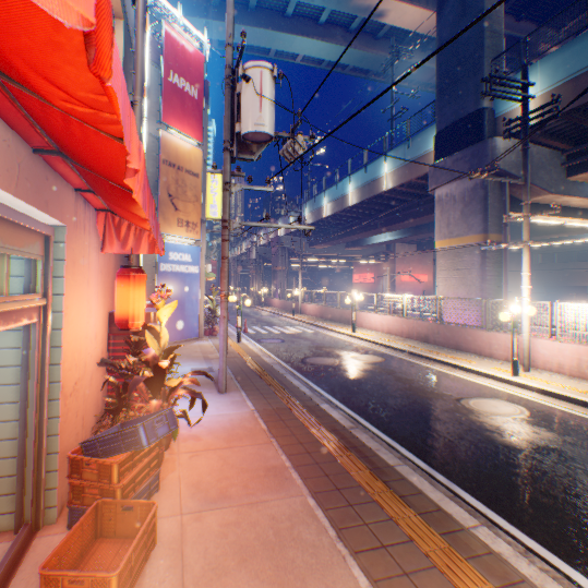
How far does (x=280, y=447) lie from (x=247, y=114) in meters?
6.95

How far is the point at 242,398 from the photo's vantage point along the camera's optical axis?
26.9 feet

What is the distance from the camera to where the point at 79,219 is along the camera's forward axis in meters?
4.20

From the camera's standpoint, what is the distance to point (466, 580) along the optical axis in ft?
11.1

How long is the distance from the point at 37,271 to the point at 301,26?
32.6 meters

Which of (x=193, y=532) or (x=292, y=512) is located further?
(x=292, y=512)

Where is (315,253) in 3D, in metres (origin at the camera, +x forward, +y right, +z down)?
(47.20, 2.81, -5.60)

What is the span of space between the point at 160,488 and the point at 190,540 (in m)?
1.09

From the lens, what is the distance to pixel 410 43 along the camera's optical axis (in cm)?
3084

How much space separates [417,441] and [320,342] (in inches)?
446

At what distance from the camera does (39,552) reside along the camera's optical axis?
11.2 feet

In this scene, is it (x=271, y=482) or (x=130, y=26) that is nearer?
(x=271, y=482)

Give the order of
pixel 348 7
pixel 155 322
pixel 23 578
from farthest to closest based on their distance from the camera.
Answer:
pixel 348 7 > pixel 155 322 > pixel 23 578

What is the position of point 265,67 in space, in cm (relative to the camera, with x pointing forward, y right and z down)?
(767, -66, -520)

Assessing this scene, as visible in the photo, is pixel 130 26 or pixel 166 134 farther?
pixel 166 134

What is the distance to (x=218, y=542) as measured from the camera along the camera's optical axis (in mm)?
3687

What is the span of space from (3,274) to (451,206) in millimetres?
18478

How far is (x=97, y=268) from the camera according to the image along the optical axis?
5.36m

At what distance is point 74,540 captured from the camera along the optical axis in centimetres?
321

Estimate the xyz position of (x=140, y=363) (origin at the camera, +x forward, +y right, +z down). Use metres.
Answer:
(6.71, -3.01, 1.34)

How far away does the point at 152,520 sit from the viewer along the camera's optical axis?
3524mm

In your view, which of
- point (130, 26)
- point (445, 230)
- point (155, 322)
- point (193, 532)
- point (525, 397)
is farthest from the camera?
point (445, 230)

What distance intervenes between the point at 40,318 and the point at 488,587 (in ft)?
16.4
